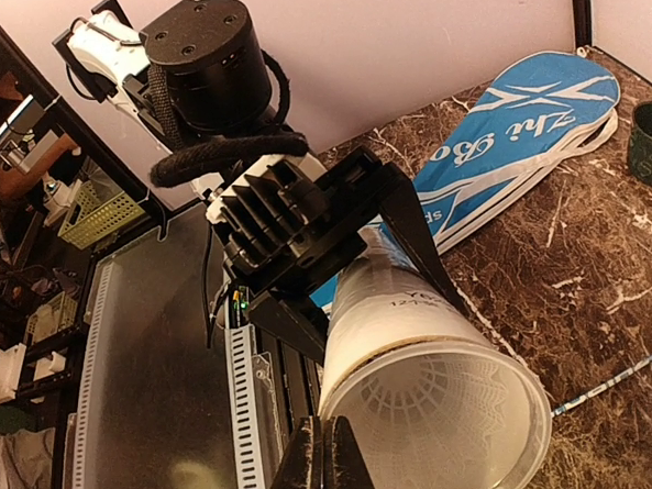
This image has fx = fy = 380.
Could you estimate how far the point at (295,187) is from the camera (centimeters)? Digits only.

11.3

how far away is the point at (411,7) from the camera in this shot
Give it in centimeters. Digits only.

55.6

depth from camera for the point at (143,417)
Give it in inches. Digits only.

19.6

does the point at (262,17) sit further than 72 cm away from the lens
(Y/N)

N

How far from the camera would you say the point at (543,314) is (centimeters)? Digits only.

36.7

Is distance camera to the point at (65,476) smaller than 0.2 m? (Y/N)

N

